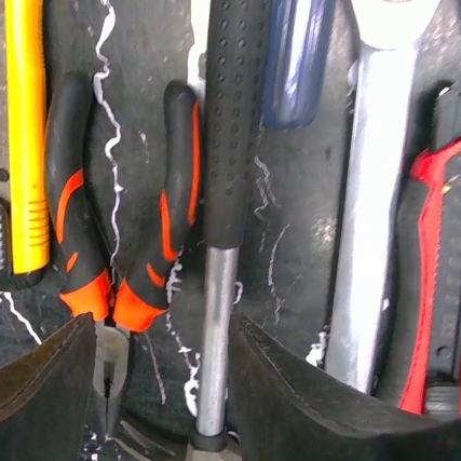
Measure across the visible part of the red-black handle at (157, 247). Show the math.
Actual size ≈ 9.2 cm
Endpoints: (138, 331), (194, 94)
Size in pixels = √((194 - 138)² + (331 - 94)²) = 244 px
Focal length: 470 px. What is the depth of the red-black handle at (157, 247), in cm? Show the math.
Distance = focal length × actual size / size in pixels = 470 × 9.2 / 244 = 17.7 cm
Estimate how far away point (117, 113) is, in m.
0.176
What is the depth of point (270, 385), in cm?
8.8
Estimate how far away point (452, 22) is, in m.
0.145
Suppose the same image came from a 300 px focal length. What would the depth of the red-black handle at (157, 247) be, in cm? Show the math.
Distance = focal length × actual size / size in pixels = 300 × 9.2 / 244 = 11.3 cm
